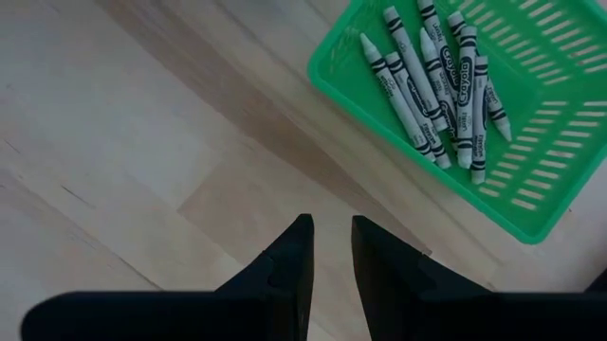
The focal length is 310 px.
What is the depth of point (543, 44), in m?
0.179
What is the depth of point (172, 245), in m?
0.200
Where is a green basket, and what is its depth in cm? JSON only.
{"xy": [542, 37], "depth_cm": 17.6}
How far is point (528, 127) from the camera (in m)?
0.205
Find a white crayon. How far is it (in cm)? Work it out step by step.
Pixel: (405, 83)
Edges: (390, 53), (448, 168)
Apparent size = sqrt((448 - 390)^2 + (168 - 53)^2) = 129 px
Actual size: about 8.3 cm
Distance = focal length * actual size / apparent size = 310 * 8.3 / 129 = 19.9 cm
